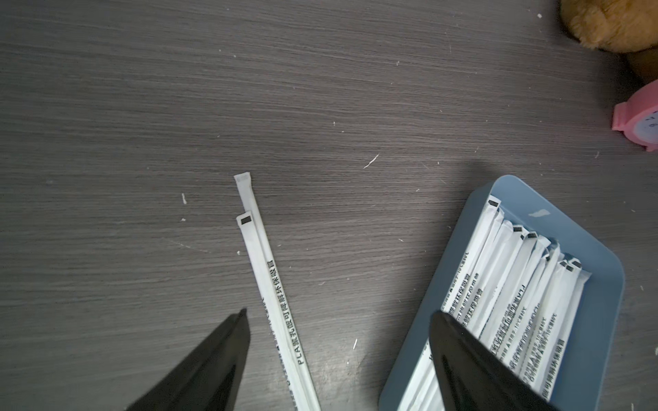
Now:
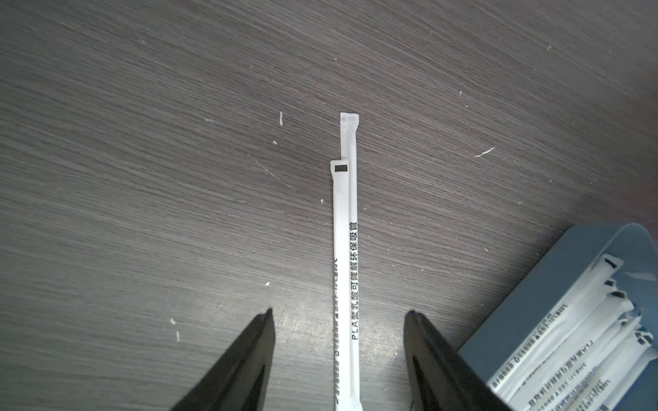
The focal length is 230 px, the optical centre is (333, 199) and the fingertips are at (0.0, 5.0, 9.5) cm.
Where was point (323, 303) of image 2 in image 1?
[264, 341]
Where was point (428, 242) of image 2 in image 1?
[346, 253]
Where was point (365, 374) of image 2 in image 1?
[324, 393]
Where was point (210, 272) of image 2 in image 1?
[152, 351]
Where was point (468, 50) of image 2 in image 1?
[329, 89]
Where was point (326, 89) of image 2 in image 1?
[217, 162]
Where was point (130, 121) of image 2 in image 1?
[53, 248]
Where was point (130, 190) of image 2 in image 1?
[63, 306]
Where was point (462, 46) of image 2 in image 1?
[323, 88]
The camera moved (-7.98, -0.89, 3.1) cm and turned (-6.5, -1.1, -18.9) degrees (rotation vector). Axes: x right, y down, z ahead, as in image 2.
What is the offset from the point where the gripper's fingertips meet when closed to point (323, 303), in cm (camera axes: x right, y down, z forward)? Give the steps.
In image 1: (264, 341)
Lens distortion: small
With the camera's turn undone = (264, 341) rotated by (6.5, 1.1, 18.9) degrees = (237, 280)
Disparity in x = 237 - 323 = -86 px
Pixels from centre = 237 - 333 = -96 px
Depth = (focal length * move right - pixels from centre * move ahead) / disparity = (230 * (-7.98) - (-96) * 3.1) / (-86) = (-1835.4 - (-297.6)) / (-86) = -1537.8 / (-86) = 17.9 cm
Right of the camera: about -0.8 cm
Down from the camera: about 7.6 cm
From the fingertips = (right, down, depth) - fingertips = (-0.8, 7.6, 17.9) - (0.0, 5.0, 9.5) = (-0.8, 2.6, 8.4) cm
If I closed now, would that point be between the fingertips? no
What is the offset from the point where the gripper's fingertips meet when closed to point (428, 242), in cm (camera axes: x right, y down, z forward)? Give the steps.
In image 1: (346, 253)
Lens distortion: small
With the camera's turn undone = (346, 253) rotated by (6.5, 1.1, 18.9) degrees = (336, 229)
Disparity in x = 336 - 428 = -92 px
Pixels from centre = 336 - 333 = 3 px
Depth = (focal length * move right - pixels from centre * move ahead) / disparity = (230 * (-7.98) - 3 * 3.1) / (-92) = (-1835.4 - 9.3) / (-92) = -1844.7 / (-92) = 20.1 cm
Right of the camera: about 8.3 cm
Down from the camera: about 3.6 cm
From the fingertips = (right, down, depth) - fingertips = (8.3, 3.6, 20.1) - (0.0, 5.0, 9.5) = (8.3, -1.4, 10.6) cm
If I closed now, would that point be between the fingertips? no
